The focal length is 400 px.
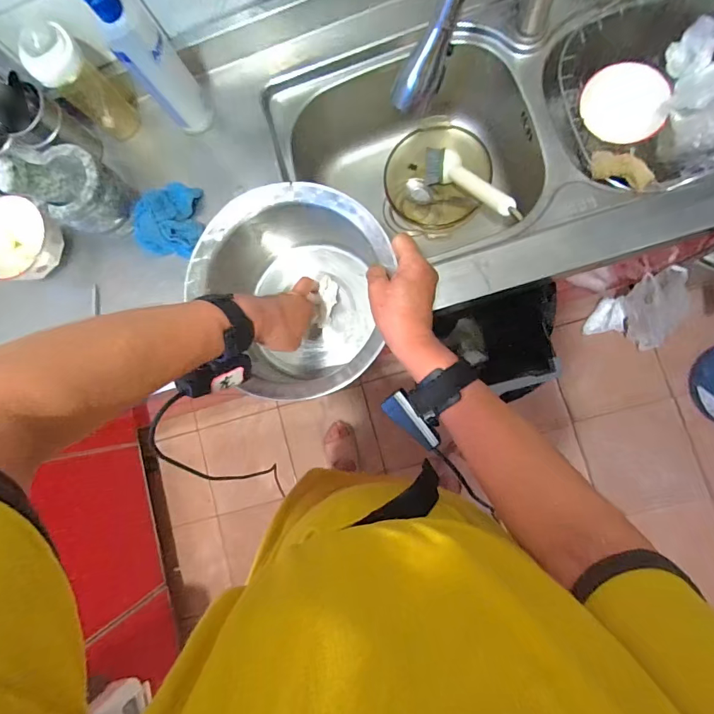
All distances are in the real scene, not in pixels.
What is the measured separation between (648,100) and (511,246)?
32.3 centimetres

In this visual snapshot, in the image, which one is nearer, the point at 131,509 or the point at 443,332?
the point at 443,332

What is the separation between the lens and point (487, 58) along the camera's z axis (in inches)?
25.74

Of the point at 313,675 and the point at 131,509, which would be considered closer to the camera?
the point at 313,675

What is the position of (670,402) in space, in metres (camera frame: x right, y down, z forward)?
(0.886, 0.129, 1.144)

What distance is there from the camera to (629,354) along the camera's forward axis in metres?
1.153

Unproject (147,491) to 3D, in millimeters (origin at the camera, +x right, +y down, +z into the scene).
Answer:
(-648, 416, 1250)

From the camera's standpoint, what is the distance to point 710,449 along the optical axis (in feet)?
3.622

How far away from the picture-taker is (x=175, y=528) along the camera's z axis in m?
1.315

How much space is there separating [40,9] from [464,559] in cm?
77.4

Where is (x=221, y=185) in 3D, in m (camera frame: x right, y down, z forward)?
(-0.214, -0.271, 0.638)

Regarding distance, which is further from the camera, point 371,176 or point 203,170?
point 371,176

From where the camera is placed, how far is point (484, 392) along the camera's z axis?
0.368 m

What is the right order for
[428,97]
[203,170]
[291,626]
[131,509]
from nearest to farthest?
[291,626] < [428,97] < [203,170] < [131,509]

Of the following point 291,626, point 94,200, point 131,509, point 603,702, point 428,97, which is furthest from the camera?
point 131,509

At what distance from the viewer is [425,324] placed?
1.326 feet

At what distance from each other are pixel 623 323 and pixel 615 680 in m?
1.165

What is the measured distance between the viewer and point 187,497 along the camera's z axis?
4.365 feet

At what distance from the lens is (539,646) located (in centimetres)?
21.0

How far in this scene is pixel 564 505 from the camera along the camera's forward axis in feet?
1.036

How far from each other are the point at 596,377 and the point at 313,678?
1227 millimetres

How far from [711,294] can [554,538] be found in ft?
3.646

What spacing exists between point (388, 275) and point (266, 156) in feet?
1.067
